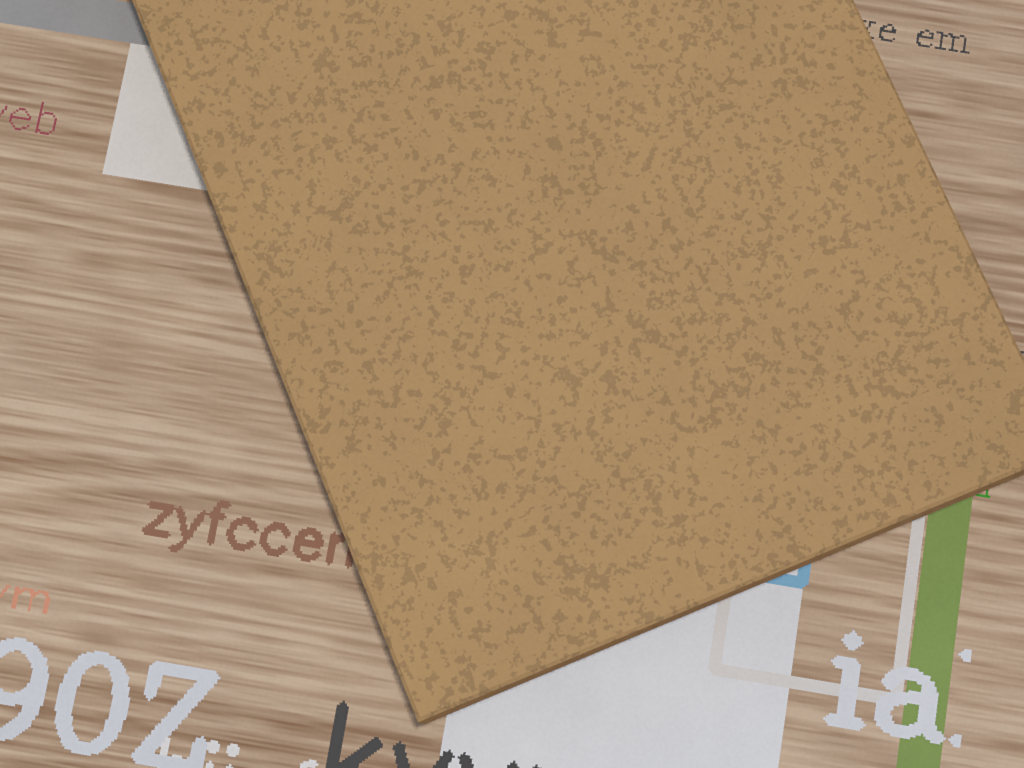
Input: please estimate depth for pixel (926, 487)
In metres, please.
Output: 0.399 meters
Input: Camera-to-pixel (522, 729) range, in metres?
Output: 0.416 meters
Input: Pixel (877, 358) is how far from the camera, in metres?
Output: 0.404 meters
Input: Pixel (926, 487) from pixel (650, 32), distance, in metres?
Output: 0.115 meters
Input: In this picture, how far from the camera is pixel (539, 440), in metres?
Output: 0.401 meters
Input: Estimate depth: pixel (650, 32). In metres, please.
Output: 0.419 meters
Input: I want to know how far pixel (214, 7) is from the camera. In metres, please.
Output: 0.421 meters
